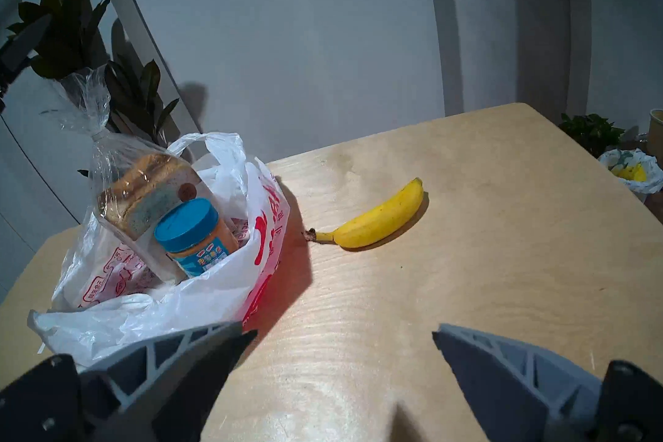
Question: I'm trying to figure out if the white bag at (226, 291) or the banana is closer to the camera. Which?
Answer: the white bag

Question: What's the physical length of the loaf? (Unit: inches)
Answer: 4.5 in

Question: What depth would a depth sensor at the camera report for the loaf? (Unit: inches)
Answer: 13.3 in

